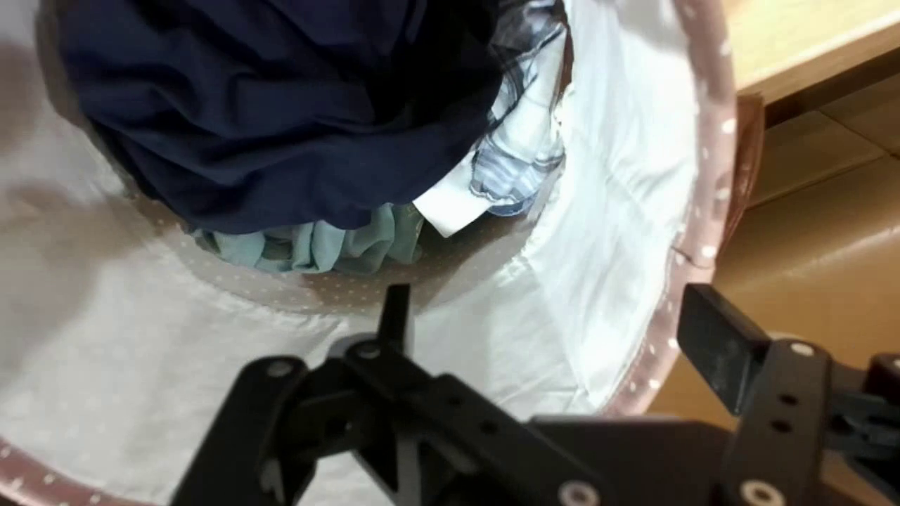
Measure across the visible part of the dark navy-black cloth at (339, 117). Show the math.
Actual size ≈ 24.6 cm
Edge pixels: (86, 117), (486, 117)
Size in the image = 486 − 86 = 400 px
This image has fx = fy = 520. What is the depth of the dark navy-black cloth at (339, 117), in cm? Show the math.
Depth = focal length × actual size ÷ size in the image = 520 × 24.6 ÷ 400 = 32.0 cm
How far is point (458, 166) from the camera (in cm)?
38.6
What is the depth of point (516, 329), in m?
0.379
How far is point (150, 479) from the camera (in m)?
0.287
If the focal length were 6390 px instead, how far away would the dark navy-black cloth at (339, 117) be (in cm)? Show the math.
Depth = focal length × actual size ÷ size in the image = 6390 × 24.6 ÷ 400 = 393.0 cm
